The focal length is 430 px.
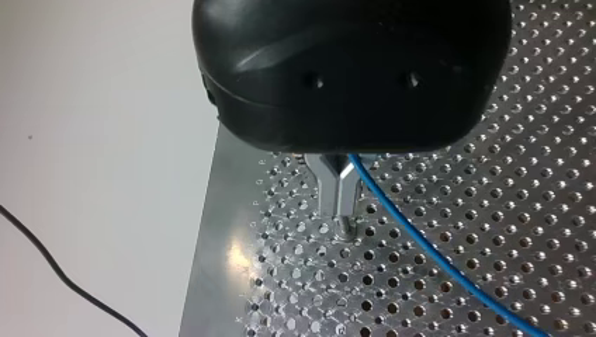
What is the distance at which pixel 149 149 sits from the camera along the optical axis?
1.408 ft

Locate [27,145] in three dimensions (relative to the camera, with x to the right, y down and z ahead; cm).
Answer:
(-29.6, -3.9, 46.0)

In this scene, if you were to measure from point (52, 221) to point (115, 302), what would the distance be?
11.4 cm

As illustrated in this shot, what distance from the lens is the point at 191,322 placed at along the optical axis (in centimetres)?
35.5

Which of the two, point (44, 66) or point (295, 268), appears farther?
point (44, 66)

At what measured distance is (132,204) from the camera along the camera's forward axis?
16.21 inches

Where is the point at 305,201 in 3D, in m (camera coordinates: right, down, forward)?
(0.003, 0.017, 0.368)

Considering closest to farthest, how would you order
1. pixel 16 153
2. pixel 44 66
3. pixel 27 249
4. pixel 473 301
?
pixel 473 301, pixel 27 249, pixel 16 153, pixel 44 66

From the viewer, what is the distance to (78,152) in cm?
44.5

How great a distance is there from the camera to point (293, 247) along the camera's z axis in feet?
1.19

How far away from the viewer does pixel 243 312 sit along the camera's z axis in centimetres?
35.1

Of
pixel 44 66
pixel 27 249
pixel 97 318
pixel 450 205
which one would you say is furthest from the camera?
pixel 44 66

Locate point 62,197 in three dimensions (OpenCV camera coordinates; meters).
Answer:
(-0.240, 0.016, 0.429)

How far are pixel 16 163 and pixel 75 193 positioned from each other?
0.288 feet

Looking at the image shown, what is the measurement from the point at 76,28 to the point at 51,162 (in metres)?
0.17

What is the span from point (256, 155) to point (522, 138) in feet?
0.76

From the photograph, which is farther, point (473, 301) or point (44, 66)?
point (44, 66)

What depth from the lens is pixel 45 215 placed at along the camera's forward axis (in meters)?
0.42

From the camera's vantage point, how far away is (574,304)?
31.4 cm

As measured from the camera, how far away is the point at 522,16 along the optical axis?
396 millimetres

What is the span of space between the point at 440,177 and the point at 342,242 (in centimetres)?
9.9

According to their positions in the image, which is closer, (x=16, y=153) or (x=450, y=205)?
(x=450, y=205)

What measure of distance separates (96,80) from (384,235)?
35.5cm
